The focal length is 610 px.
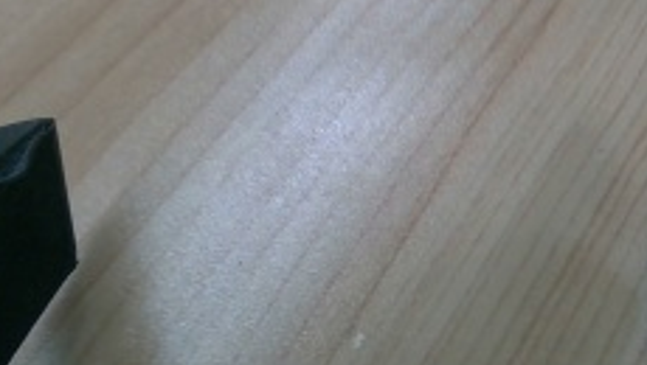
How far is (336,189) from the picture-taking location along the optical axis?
0.111m

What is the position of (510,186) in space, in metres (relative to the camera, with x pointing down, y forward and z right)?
(0.001, 0.111, 0.034)

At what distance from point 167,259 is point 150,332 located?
0.012 metres

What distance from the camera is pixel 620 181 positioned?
0.111m

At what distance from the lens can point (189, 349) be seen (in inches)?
3.97

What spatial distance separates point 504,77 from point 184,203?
0.216ft

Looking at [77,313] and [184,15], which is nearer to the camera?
[77,313]

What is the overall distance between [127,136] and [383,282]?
54 mm

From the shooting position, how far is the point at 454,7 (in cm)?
12.5

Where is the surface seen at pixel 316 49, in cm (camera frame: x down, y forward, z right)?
(-2.7, 12.1, -0.1)

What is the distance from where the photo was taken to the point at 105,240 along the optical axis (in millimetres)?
107

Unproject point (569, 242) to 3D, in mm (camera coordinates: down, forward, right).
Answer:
(11, 107, 43)

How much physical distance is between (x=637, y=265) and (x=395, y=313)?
0.142 ft

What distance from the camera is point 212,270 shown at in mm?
105

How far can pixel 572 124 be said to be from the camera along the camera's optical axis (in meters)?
0.115

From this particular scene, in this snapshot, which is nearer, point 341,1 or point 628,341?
point 628,341

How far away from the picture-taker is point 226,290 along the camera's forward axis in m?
0.104

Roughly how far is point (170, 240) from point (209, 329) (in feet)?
0.056

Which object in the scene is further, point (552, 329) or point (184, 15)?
point (184, 15)

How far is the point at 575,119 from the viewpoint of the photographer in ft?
0.380
